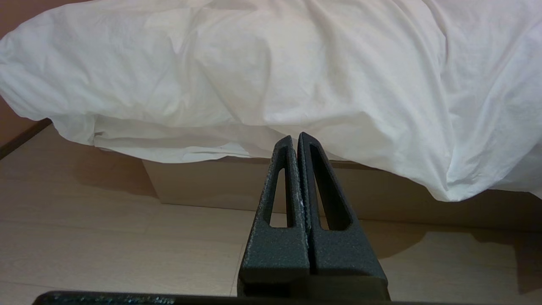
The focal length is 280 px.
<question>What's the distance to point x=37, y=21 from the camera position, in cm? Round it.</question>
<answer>Approximately 61 centimetres</answer>
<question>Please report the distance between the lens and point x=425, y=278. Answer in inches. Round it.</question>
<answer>Approximately 29 inches</answer>
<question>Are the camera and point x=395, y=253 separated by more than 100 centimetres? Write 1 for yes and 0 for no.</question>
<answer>0</answer>
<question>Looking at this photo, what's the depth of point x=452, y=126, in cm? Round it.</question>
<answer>Approximately 46 centimetres</answer>
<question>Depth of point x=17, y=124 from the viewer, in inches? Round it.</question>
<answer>Approximately 51 inches</answer>
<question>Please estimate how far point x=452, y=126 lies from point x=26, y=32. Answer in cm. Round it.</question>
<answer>Approximately 88 centimetres</answer>
